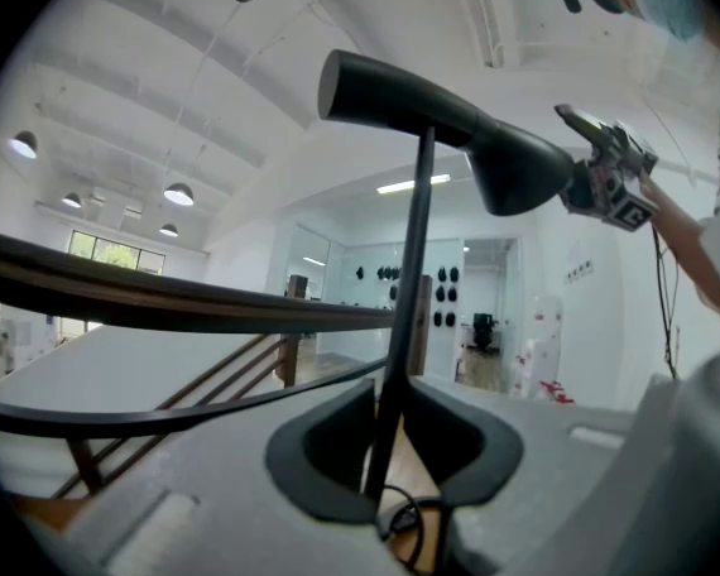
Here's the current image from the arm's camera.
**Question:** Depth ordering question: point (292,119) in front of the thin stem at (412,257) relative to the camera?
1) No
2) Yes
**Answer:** 1

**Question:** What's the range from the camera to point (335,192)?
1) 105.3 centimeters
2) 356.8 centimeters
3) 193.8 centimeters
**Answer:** 3

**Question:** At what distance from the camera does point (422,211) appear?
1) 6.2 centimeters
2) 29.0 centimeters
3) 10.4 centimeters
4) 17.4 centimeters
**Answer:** 3

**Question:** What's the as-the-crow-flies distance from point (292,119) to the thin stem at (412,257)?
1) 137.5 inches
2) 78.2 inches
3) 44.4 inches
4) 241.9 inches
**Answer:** 1

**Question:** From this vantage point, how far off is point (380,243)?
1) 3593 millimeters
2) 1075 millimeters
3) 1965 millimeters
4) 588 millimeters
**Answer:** 1

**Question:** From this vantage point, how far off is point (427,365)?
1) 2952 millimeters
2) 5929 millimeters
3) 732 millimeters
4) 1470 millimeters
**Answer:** 1

